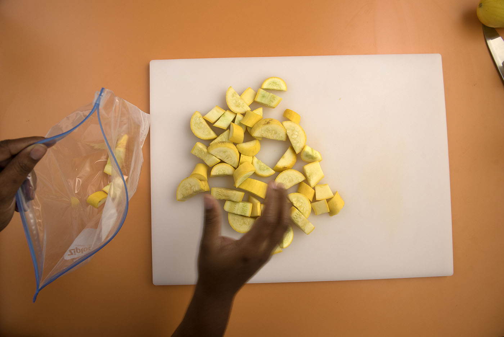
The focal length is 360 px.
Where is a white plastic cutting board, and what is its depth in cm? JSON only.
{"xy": [351, 145], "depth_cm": 48.6}
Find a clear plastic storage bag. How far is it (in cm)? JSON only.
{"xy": [78, 180], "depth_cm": 43.9}
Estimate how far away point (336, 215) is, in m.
0.485
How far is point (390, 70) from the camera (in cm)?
48.9
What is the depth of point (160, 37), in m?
0.499
